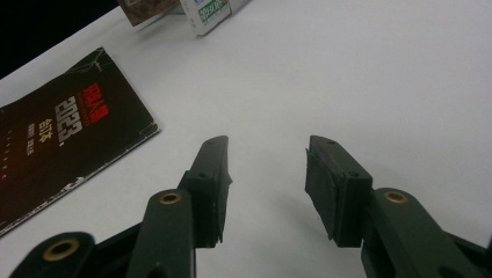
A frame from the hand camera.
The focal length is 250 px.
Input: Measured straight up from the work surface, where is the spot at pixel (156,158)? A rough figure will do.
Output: 0cm
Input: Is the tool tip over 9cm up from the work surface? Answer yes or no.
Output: No
